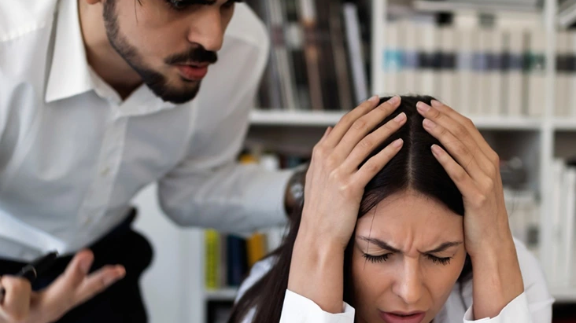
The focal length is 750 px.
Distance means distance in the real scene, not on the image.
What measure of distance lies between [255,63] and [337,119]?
0.73 meters

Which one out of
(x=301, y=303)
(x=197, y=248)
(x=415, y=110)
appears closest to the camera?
(x=301, y=303)

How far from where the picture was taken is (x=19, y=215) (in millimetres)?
1314

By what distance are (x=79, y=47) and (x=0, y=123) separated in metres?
0.17

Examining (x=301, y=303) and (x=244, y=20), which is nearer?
(x=301, y=303)

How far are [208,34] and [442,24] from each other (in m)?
1.34

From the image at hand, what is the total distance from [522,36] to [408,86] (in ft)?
1.17

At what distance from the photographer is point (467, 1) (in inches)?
86.7

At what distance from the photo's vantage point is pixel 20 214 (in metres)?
1.31

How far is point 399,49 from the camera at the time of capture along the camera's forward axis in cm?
215

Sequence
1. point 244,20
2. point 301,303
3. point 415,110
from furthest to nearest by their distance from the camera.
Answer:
1. point 244,20
2. point 415,110
3. point 301,303

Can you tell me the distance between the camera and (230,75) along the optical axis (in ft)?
4.68

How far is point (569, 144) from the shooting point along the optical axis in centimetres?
255

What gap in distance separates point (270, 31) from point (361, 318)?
4.05ft

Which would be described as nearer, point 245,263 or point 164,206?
point 164,206

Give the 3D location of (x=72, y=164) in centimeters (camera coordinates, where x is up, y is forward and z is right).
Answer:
(-1, 126, -37)

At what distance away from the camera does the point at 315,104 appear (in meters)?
2.18

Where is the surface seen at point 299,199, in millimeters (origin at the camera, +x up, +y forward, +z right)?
(-61, 1188, 18)

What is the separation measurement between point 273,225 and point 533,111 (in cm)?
108

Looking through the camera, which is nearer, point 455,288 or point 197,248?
point 455,288

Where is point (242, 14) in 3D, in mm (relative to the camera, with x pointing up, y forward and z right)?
(288, 1480, -89)

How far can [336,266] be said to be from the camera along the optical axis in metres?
0.93

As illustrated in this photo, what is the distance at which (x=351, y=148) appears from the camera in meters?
0.99
